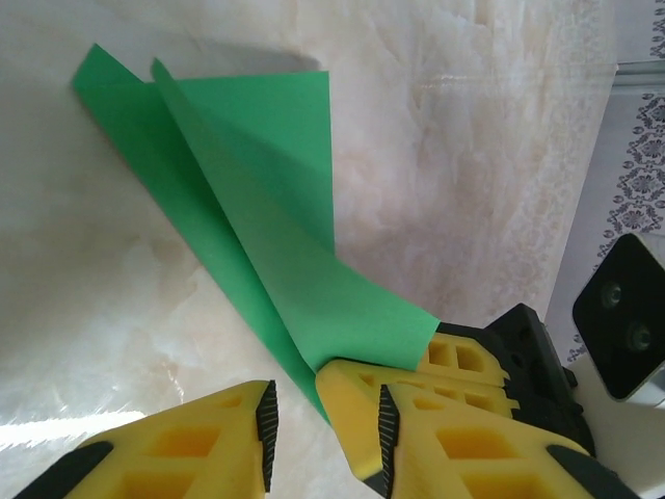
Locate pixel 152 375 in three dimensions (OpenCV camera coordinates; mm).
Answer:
(-52, 36, 121)

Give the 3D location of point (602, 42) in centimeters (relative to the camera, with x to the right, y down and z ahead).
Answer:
(34.5, -26.3, 50.5)

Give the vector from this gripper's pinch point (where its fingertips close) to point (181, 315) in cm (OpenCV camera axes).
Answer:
(-4.5, -1.5, 3.0)

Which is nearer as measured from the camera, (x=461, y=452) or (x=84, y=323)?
(x=461, y=452)

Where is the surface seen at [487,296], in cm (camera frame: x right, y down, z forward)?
(14.4, 3.9, 36.3)

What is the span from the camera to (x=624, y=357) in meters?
0.125

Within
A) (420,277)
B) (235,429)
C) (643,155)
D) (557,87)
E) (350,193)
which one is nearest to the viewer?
(235,429)

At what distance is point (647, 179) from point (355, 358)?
0.731m

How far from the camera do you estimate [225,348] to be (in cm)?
14.1

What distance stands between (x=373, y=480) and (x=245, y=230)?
0.313 ft

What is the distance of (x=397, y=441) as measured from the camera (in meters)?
0.077

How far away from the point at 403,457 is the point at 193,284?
0.081 metres

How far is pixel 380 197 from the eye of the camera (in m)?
0.194

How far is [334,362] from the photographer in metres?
0.138

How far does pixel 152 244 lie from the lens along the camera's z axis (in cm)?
11.2

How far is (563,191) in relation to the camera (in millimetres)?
522

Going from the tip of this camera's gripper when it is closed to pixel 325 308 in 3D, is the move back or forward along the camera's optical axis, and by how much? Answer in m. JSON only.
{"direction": "forward", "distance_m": 0.026}

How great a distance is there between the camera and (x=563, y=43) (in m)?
0.374

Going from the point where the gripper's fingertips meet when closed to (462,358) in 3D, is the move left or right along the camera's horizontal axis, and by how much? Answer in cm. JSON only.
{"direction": "right", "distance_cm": 5.1}

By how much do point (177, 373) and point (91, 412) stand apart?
0.025 meters

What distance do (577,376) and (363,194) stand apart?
0.114m

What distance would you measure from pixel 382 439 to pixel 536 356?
99mm

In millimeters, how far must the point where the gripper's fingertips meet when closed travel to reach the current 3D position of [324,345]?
40

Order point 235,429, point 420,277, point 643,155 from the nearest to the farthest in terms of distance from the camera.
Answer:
point 235,429, point 420,277, point 643,155

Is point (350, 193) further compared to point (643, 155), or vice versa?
point (643, 155)

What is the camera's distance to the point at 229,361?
0.470 ft

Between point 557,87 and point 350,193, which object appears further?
point 557,87
